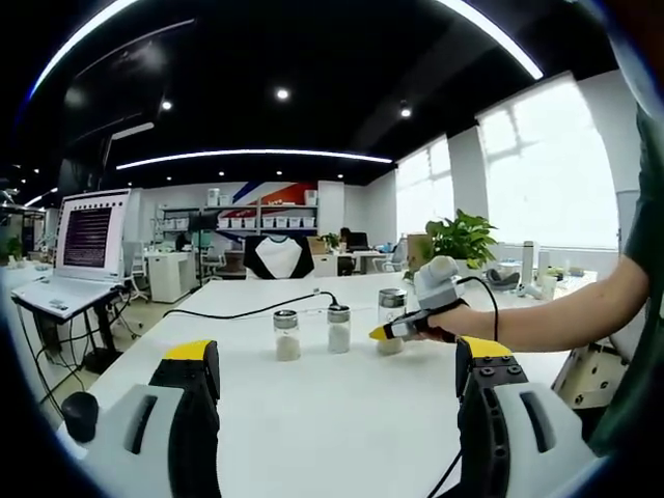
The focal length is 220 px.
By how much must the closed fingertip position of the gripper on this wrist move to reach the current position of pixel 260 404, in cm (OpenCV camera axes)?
(-10.4, 16.1, 9.9)

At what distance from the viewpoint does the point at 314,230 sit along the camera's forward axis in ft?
17.18

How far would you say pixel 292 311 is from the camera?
1.250ft

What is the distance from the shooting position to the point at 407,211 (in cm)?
411.4

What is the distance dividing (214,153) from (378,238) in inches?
159.57

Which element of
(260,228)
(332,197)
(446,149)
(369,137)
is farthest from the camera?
(332,197)

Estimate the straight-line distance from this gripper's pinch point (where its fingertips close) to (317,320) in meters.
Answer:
0.47

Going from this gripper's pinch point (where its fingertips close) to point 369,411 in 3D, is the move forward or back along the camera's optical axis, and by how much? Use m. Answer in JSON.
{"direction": "forward", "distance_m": 0.095}

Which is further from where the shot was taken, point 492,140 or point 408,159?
point 408,159

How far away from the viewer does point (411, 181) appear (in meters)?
3.95

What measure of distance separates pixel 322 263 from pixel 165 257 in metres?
2.35

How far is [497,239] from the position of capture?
214.1cm

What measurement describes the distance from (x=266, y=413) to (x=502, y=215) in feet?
9.20

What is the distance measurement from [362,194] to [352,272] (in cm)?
257.6

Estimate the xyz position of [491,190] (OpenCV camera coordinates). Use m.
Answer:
(1.896, -0.708, 2.184)

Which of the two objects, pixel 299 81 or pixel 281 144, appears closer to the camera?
pixel 299 81

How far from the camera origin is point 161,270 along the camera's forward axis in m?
2.36

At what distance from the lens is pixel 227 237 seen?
4.78 meters

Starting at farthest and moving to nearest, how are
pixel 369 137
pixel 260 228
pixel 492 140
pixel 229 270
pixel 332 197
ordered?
pixel 332 197, pixel 260 228, pixel 229 270, pixel 369 137, pixel 492 140

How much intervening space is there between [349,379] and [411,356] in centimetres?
13.4

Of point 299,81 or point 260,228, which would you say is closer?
point 299,81

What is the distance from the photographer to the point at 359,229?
18.603ft

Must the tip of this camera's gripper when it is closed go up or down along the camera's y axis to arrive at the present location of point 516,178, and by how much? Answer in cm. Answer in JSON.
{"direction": "up", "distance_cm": 82.6}

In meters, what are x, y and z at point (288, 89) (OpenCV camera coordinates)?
(-0.649, -2.004, 2.198)

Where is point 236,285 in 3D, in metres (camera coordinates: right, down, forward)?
(-0.500, 0.188, 0.956)

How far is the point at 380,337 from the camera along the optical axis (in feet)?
1.16

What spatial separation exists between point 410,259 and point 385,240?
3.90m
